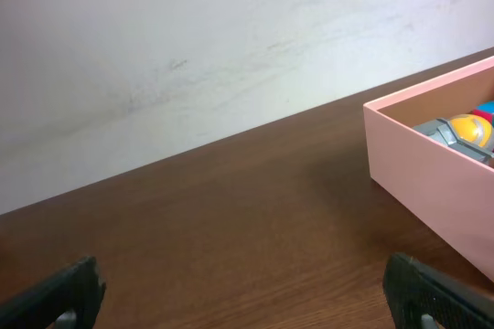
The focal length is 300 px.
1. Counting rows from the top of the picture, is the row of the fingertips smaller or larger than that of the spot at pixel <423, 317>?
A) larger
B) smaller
B
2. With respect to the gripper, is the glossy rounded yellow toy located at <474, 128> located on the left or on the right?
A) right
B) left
A
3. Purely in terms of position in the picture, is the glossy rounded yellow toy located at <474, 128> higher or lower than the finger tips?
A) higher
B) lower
A
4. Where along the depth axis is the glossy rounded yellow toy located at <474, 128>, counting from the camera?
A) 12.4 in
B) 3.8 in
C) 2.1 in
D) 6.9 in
A
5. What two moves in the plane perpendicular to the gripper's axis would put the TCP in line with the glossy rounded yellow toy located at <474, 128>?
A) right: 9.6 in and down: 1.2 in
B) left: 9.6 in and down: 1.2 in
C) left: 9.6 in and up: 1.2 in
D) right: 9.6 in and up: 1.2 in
A
